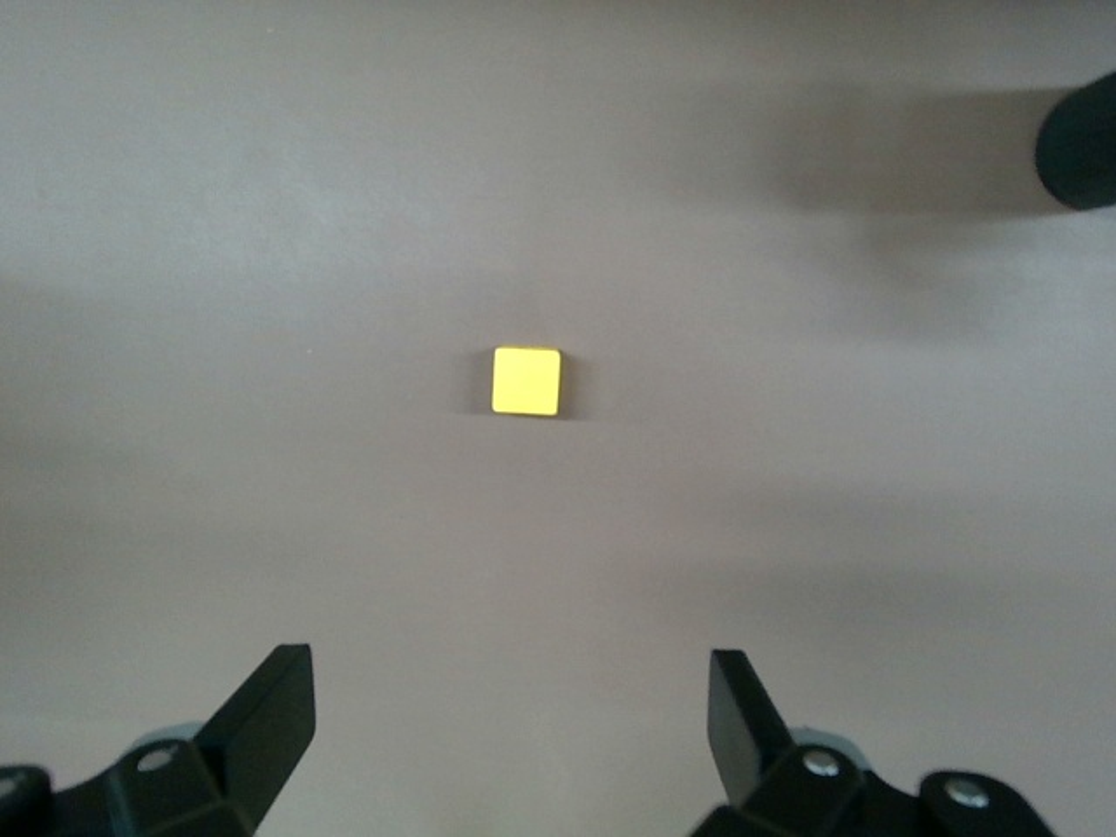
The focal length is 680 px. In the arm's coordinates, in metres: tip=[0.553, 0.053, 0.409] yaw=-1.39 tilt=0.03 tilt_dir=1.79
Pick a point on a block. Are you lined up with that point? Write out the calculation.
Block: pixel (527, 379)
Spot straight below the gripper: (559, 434)
Offset right in the image ~ -0.021 m
Offset up in the image ~ 0.050 m
Image right, in the arm's axes = (cos(yaw), sin(yaw)) = (cos(-1.39), sin(-1.39)) = (0.180, -0.984)
Image up, in the arm's axes = (-sin(yaw), cos(yaw)) = (0.984, 0.180)
Move = offset right * image right + offset up * image up = -0.021 * (0.180, -0.984) + 0.050 * (0.984, 0.180) = (0.045, 0.030) m
Goal = tip + move = (0.553, 0.053) + (0.045, 0.030) = (0.598, 0.083) m
Distance to move = sqrt(0.045**2 + 0.030**2) = 0.054 m
Lined up (within 0.02 m)? 0.054 >= 0.02, so no
